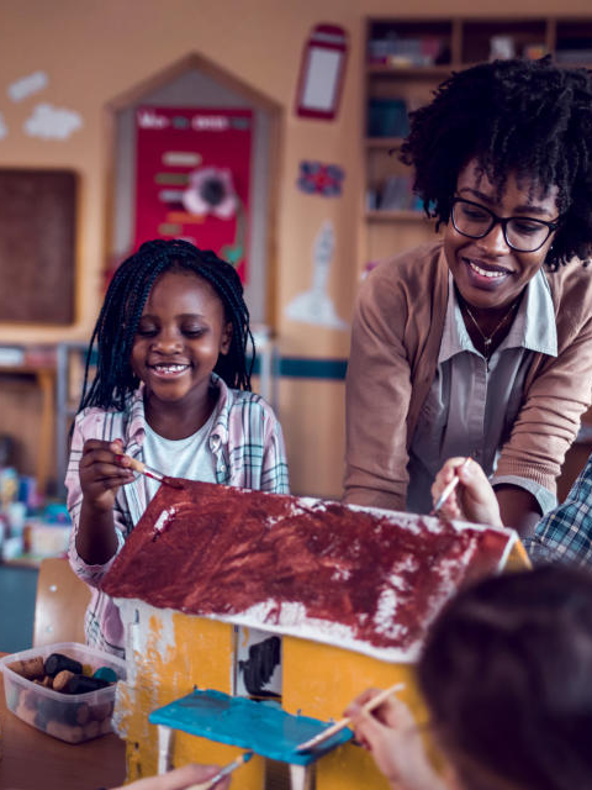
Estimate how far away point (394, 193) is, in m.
5.645
